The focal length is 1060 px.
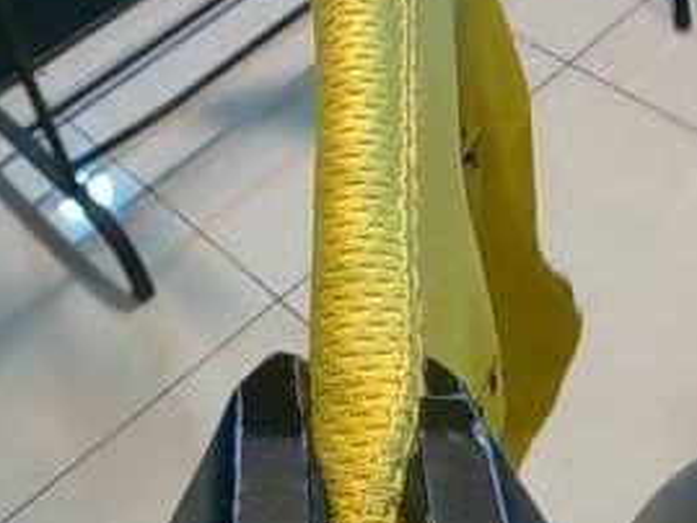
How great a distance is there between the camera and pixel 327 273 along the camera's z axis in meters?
0.092

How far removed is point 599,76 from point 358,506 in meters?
1.459

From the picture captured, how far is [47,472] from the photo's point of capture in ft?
3.768

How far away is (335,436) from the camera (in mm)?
82

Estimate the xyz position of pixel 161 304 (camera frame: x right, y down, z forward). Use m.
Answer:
(-0.234, 0.053, 1.293)

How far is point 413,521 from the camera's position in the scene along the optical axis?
0.260 ft

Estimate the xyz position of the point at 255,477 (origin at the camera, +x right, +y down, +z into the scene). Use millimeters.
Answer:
(-7, 16, 79)

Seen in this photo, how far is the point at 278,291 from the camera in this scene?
1.304 metres

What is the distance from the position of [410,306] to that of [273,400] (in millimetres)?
14

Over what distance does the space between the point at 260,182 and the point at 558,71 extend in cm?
44.3

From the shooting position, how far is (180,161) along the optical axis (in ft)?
4.722

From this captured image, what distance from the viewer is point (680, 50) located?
1.488 meters

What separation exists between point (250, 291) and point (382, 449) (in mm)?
1231

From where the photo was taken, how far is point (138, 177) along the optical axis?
142.6cm

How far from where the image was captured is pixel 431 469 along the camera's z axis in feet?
0.261

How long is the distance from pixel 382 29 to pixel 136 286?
1.213 meters

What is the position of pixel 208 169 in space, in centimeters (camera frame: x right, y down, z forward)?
(-19.4, -12.6, 142.6)
